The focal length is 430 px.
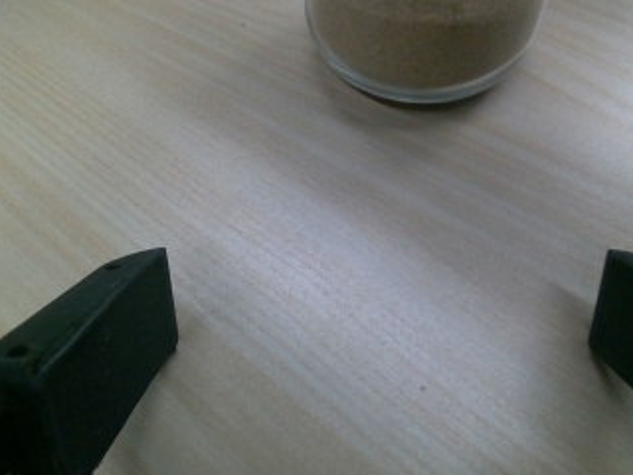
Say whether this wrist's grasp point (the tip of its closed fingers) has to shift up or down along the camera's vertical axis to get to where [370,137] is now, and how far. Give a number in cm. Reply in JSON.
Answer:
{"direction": "up", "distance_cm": 4.6}

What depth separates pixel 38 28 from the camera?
216 mm

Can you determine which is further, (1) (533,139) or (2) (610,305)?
(1) (533,139)

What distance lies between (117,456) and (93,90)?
15.7cm

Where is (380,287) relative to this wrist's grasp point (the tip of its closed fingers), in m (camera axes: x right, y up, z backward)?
(0.005, -0.010, -0.028)

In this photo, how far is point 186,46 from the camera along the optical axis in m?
0.203

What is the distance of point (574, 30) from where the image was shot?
0.191 meters

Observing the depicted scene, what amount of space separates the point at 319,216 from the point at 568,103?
0.114m

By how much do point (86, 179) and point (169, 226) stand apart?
0.139 feet

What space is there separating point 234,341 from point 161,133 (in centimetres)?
9.4

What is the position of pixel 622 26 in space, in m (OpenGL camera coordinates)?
(0.142, 0.098, -0.190)

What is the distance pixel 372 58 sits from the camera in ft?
0.515

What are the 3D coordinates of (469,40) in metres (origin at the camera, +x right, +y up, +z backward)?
(0.052, 0.067, -0.143)

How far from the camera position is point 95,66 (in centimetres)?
20.1

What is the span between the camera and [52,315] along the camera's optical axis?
0.074m

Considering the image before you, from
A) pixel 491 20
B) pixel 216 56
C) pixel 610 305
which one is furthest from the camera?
pixel 216 56

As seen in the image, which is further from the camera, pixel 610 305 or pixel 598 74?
pixel 598 74

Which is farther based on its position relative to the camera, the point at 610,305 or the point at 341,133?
the point at 341,133

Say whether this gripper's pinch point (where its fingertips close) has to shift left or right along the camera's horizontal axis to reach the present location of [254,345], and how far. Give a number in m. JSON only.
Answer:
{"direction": "left", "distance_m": 0.035}

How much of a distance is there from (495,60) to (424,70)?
0.028 metres

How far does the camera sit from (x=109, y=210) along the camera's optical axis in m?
0.163

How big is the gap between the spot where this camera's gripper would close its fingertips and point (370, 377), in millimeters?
38

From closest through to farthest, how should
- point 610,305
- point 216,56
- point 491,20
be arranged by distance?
point 610,305 < point 491,20 < point 216,56

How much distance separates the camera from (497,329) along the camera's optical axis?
0.427ft

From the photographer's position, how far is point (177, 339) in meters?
0.130

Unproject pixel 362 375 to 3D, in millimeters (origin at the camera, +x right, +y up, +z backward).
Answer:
(14, -41, -128)

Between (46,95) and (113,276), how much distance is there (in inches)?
5.89
